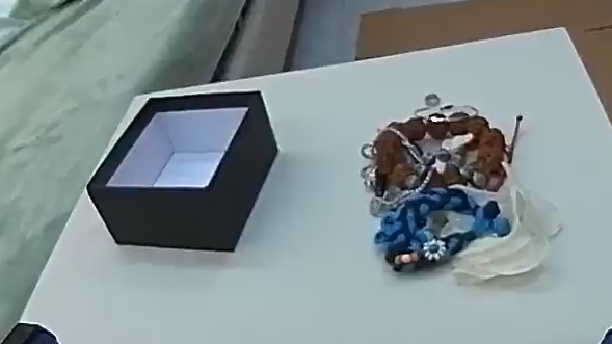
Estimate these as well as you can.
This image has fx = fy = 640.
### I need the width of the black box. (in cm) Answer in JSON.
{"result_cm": 13.2}

